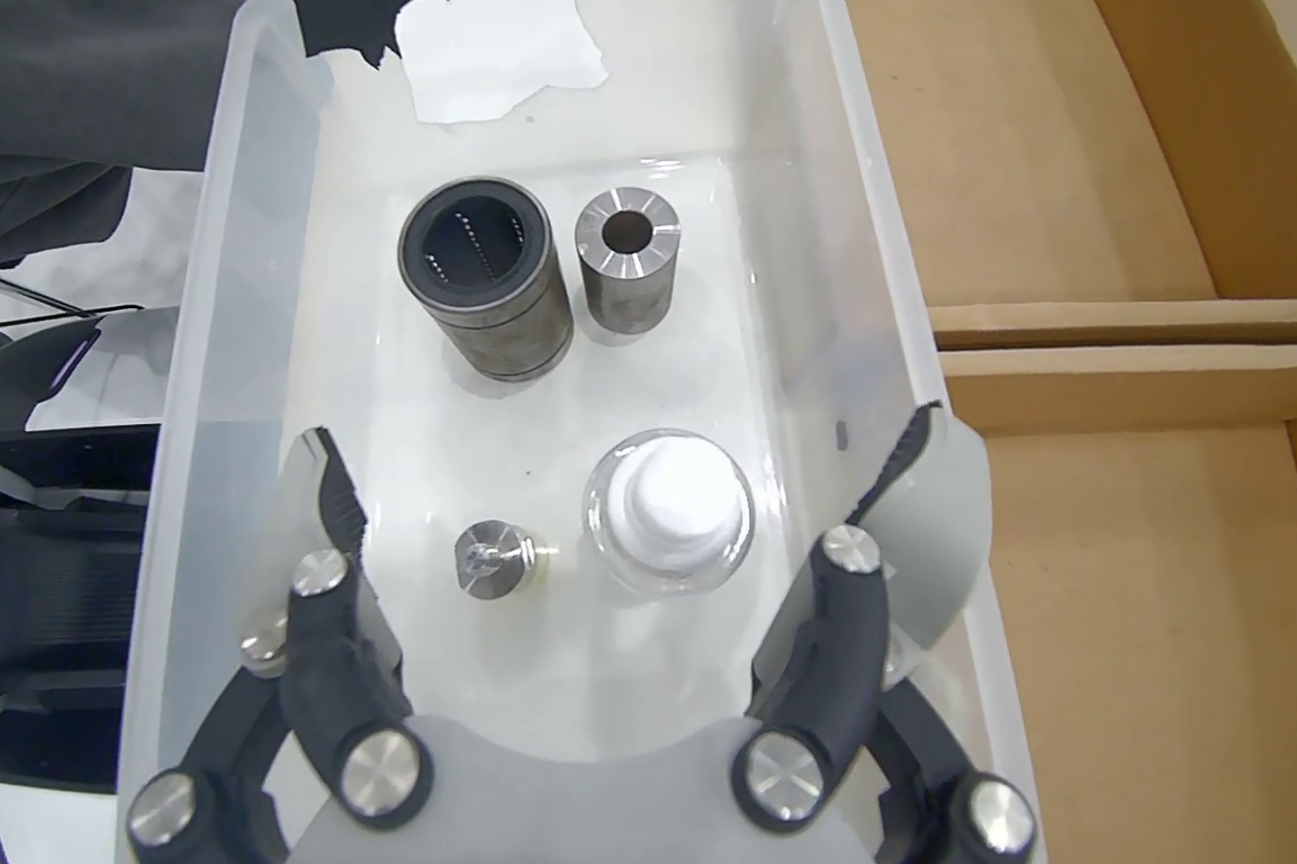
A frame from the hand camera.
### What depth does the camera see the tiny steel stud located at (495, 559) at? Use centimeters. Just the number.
16.9

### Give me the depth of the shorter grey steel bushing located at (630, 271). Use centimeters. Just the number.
18.8

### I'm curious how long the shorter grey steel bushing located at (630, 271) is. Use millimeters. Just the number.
59

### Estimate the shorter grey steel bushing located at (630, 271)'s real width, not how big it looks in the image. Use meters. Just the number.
0.034

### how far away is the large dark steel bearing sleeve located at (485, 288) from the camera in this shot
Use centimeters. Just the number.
16.9

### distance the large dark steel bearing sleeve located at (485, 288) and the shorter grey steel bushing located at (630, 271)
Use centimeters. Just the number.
5.1

